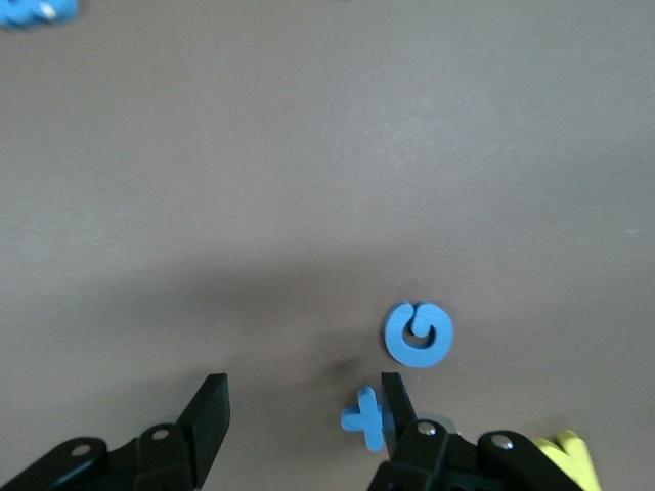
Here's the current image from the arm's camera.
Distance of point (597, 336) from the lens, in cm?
19 cm

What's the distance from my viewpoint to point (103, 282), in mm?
194 mm

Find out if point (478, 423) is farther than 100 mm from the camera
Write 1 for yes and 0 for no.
1

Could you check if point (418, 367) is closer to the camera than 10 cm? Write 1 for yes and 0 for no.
0

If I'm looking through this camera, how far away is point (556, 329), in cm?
19 cm

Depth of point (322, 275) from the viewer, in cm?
19 cm

